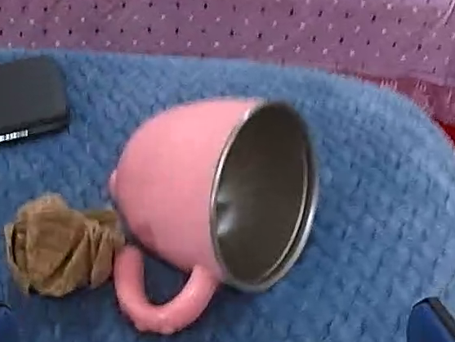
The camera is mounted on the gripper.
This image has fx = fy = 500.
The pink mug lies at roughly 0.174 metres from the camera.
From the image, the width of the pink mug is estimated at 0.088 metres.
